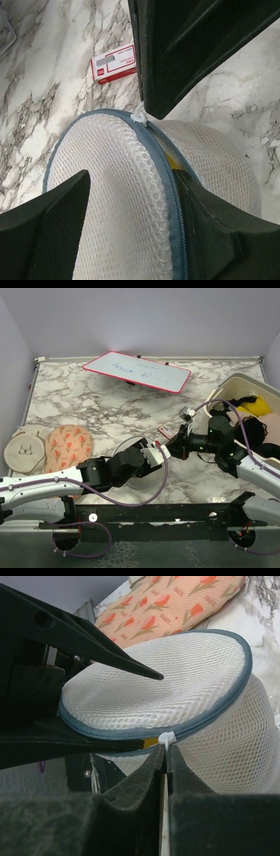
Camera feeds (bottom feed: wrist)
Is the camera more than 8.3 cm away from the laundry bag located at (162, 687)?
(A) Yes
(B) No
A
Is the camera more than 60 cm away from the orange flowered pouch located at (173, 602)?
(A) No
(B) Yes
A
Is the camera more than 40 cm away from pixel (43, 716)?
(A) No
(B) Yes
A
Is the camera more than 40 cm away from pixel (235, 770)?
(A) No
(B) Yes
A
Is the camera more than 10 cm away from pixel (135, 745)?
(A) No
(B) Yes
B
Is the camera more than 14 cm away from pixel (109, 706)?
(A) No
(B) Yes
B
